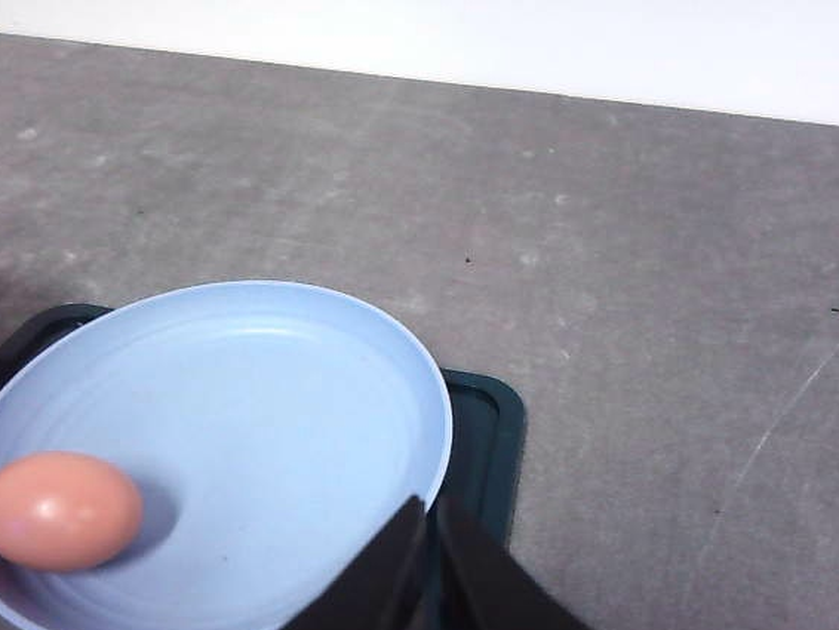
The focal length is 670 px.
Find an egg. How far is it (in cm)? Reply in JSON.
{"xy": [60, 512], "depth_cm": 23.8}
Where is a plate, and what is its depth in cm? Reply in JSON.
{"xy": [270, 430], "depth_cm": 30.8}
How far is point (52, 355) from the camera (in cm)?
31.0
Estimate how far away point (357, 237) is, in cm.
44.4
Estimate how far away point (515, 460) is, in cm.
30.5
